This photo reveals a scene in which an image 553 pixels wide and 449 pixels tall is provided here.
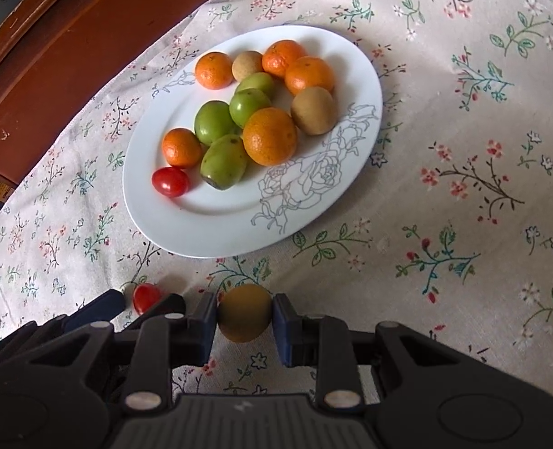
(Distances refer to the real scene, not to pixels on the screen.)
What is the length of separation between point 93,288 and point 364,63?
0.866 ft

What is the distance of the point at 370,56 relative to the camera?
228 millimetres

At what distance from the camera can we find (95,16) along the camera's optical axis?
0.911 feet

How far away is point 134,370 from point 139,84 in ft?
1.070

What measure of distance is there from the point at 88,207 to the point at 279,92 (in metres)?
0.202

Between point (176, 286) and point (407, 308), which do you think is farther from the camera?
point (176, 286)

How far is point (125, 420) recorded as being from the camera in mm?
49

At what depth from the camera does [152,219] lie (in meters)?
0.221

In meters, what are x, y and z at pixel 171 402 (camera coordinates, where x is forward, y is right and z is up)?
(0.059, -0.020, -0.036)

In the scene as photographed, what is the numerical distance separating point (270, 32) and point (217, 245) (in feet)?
0.630

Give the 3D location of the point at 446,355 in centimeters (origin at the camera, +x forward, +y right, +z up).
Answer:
(7.2, 4.3, -3.2)

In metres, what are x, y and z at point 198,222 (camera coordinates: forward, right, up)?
(0.210, -0.049, 0.002)

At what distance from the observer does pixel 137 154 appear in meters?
0.260

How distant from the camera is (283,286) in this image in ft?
0.604

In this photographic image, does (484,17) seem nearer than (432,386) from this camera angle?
No

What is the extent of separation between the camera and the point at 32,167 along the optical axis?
0.370m

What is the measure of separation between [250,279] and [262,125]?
0.289 ft

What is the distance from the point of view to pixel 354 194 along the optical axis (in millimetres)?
189

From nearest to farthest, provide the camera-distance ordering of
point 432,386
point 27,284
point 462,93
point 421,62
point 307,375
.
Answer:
point 432,386 → point 307,375 → point 462,93 → point 421,62 → point 27,284

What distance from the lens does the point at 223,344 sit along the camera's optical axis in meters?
0.181

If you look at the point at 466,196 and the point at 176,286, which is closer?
the point at 466,196

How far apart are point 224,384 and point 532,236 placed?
0.598 ft

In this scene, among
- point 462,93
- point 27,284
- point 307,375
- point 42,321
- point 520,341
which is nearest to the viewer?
point 520,341
